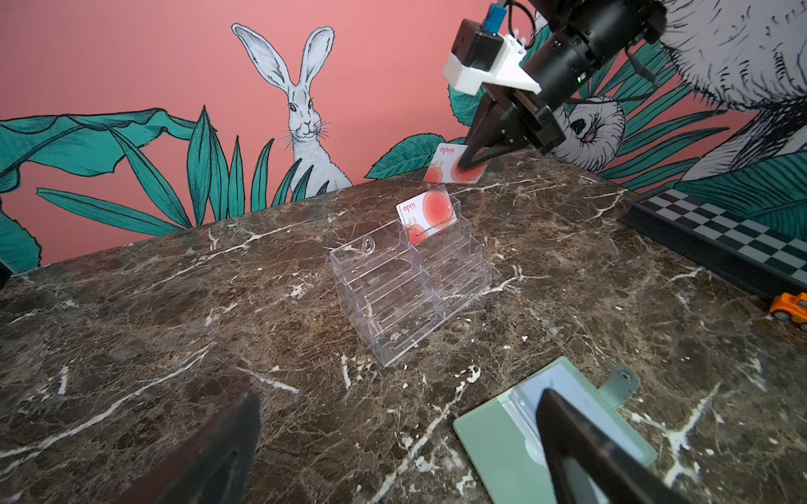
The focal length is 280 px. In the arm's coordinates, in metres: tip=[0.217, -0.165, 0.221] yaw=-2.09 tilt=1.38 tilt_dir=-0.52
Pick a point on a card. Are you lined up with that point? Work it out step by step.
Card: pixel (427, 214)
Going straight down, the gripper lands: below the picture
Error right in the picture ~ 0.048 m
Error up in the picture ~ 0.288 m
Picture right, in the arm's axes = (cos(yaw), sin(yaw)) = (cos(-2.09), sin(-2.09)) = (-0.496, -0.868)
Picture up, in the arm's axes = (-sin(yaw), cos(yaw)) = (0.868, -0.496)
Move = error right * picture right + error up * picture up = 0.048 * (-0.496, -0.868) + 0.288 * (0.868, -0.496) = (0.226, -0.185) m
New position = tip + move = (0.217, -0.165) + (0.226, -0.185) = (0.443, -0.350) m
Distance to move = sqrt(0.226**2 + (-0.185)**2) = 0.292 m
Lined up (within 0.02 m)? 0.292 >= 0.02, so no
